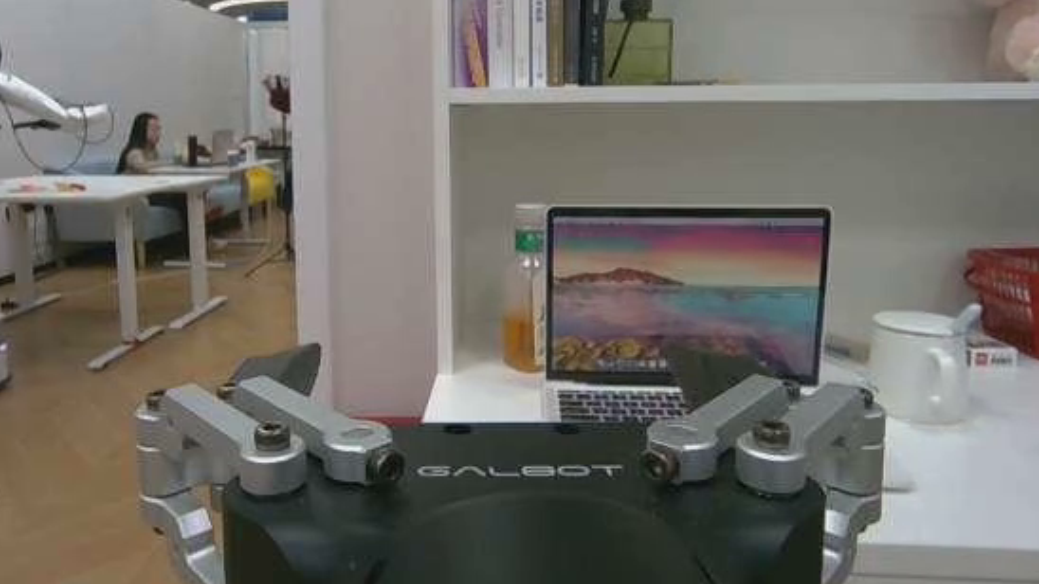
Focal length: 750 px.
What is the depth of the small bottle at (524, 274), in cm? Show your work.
Real size: about 20.3 cm
Edge pixels: (524, 205), (524, 370)
Size in pixels = 370 - 205 = 165 px
Depth = focal length * real size / size in pixels = 750 * 20.3 / 165 = 92.3 cm
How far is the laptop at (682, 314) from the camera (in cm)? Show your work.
Real size: about 29.9 cm
Edge pixels: (546, 314), (821, 314)
Size in pixels = 821 - 546 = 275 px
Depth = focal length * real size / size in pixels = 750 * 29.9 / 275 = 81.5 cm
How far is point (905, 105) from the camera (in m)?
1.068
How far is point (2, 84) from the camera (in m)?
2.874
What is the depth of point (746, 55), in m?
1.083
